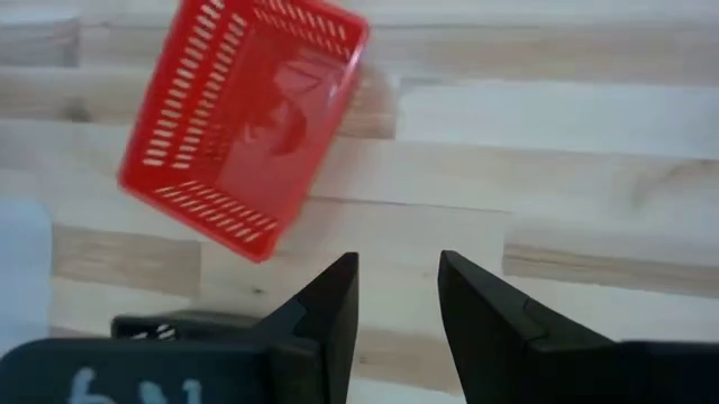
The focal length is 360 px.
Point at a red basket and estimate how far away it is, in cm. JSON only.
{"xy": [251, 90], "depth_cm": 28.0}
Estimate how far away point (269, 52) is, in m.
0.276
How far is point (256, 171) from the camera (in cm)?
28.4
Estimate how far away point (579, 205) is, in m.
0.246
